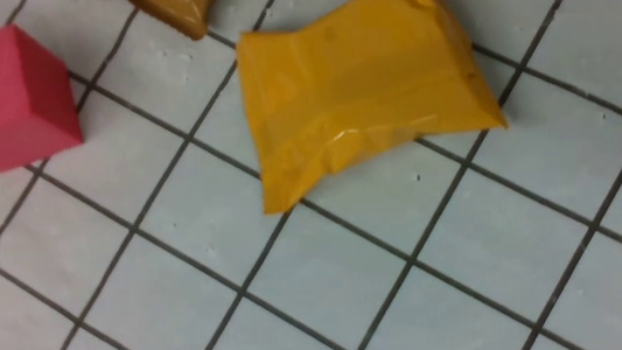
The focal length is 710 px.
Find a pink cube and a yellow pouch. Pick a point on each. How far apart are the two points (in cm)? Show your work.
Pink cube: pixel (25, 100), depth ≈ 24.6 cm
Yellow pouch: pixel (357, 93), depth ≈ 23.7 cm
Gap across the image ≈ 11.4 cm
Depth gap = 24.6 - 23.7 = 0.9 cm
Distance = √(gap across the image² + depth gap²) = √(11.4² + 0.9²) = 11.4 cm
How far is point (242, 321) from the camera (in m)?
0.26
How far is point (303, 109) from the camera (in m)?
0.24
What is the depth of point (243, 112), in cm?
27.0
